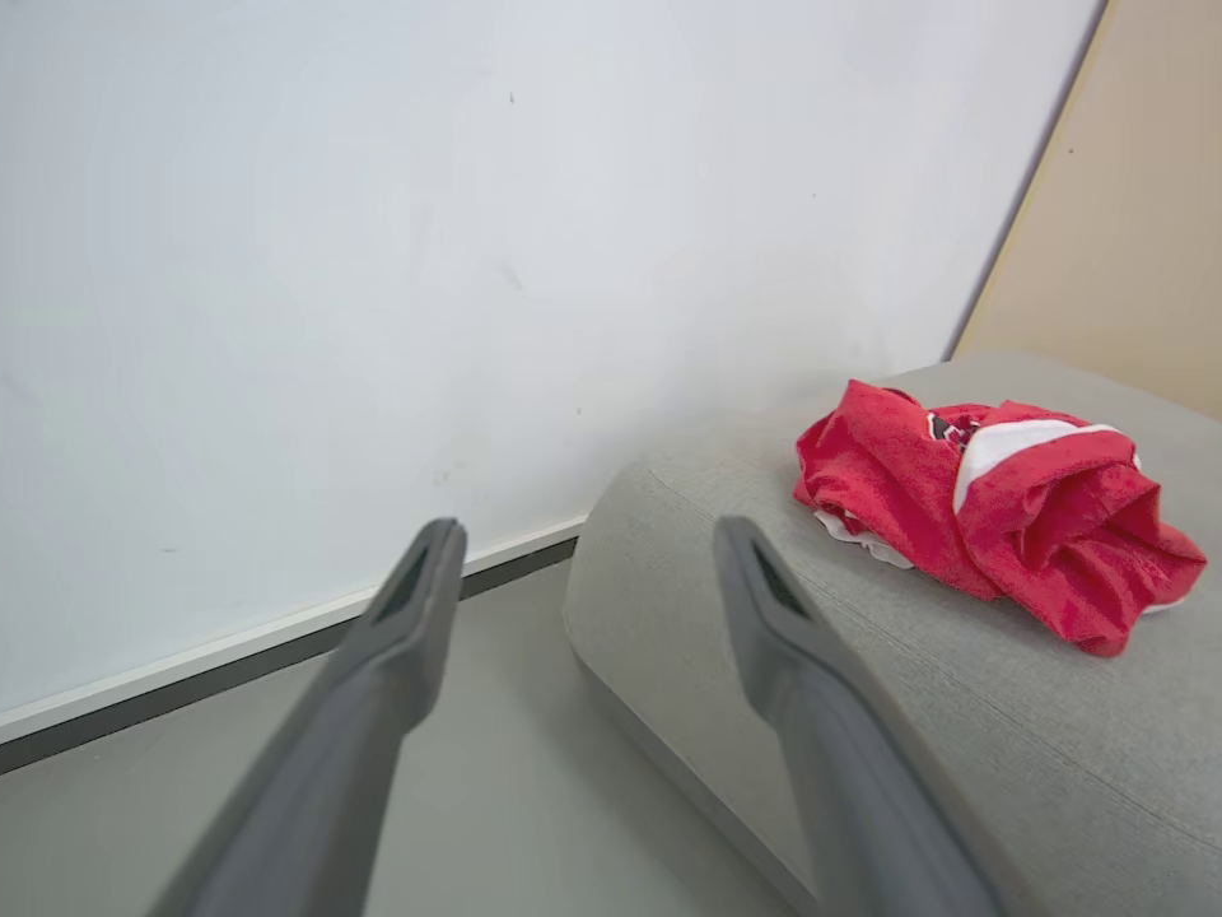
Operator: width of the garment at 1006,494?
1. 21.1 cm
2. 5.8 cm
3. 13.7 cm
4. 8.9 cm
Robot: 3
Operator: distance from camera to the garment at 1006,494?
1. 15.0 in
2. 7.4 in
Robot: 1
